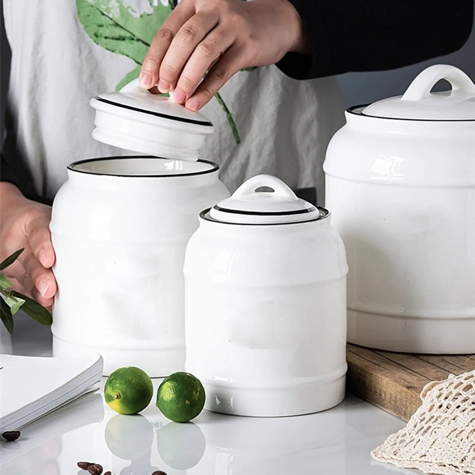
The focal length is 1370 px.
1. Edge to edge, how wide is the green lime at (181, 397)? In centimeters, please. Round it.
4 centimeters
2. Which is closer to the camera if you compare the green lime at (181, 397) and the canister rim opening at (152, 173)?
the green lime
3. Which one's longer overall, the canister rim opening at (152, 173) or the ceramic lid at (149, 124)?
the canister rim opening
